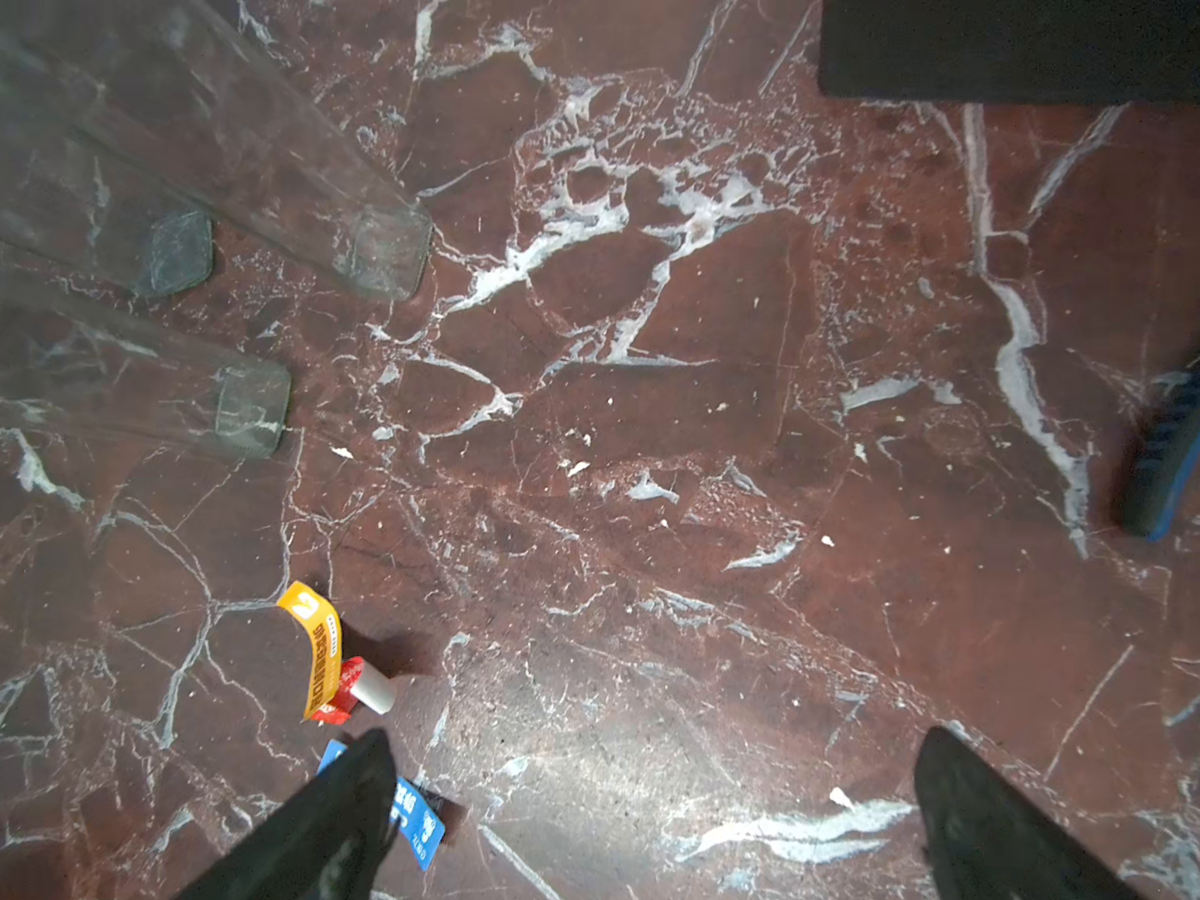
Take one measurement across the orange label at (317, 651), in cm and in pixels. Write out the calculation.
Actual size ≈ 6.5 cm
Edge pixels: (301, 582), (329, 700)
Apparent size = √((329 - 301)² + (700 - 582)²) = 121 px
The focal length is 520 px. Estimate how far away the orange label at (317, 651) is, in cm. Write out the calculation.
Depth = focal length × actual size / apparent size = 520 × 6.5 / 121 = 27.9 cm
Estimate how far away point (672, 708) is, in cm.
24.3
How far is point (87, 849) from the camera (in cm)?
30.8
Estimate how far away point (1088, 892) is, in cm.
6.1
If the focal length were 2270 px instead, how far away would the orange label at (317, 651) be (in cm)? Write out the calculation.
Depth = focal length × actual size / apparent size = 2270 × 6.5 / 121 = 121.9 cm
